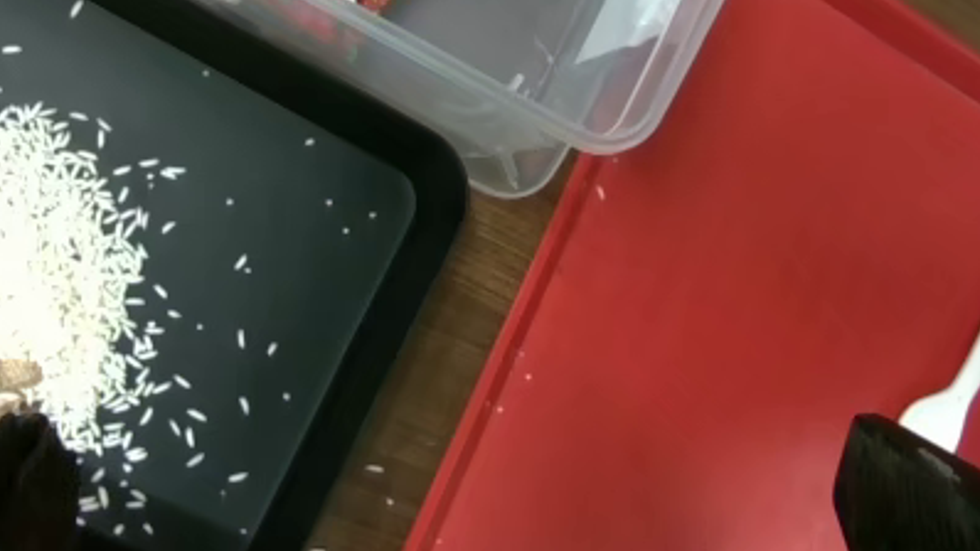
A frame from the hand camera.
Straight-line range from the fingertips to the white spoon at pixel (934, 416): 0.353 metres.
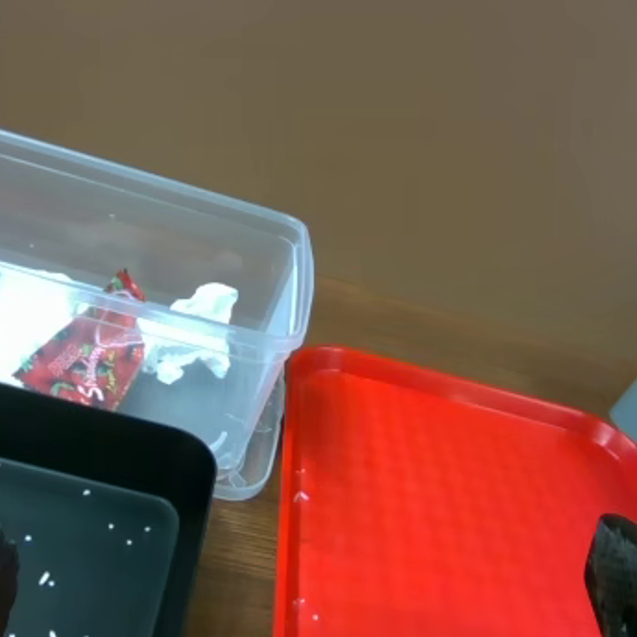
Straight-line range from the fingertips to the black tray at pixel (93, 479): 0.243 metres.
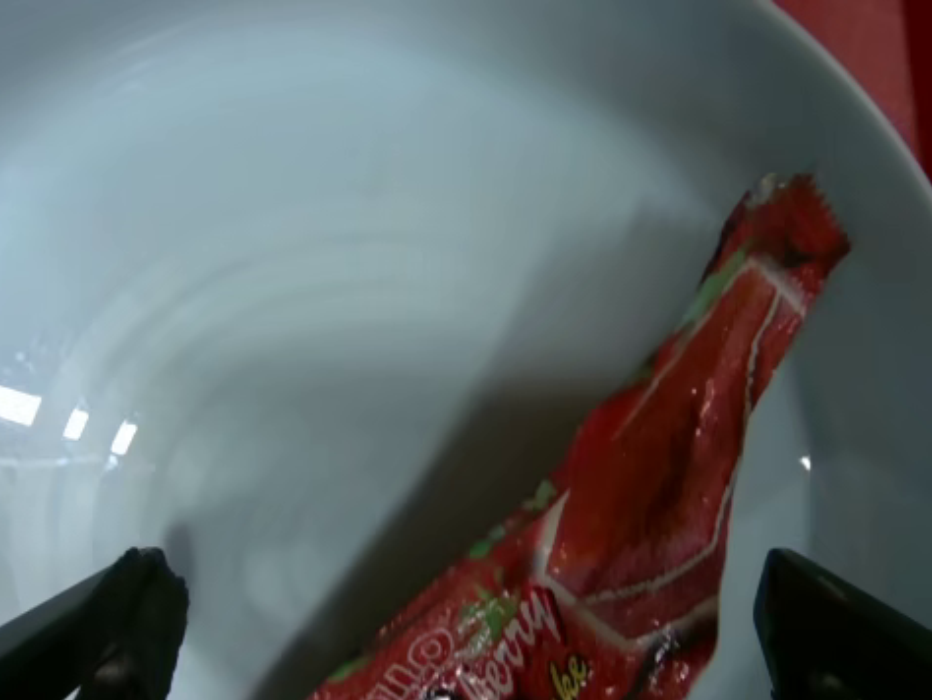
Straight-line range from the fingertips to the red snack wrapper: 0.019 metres.
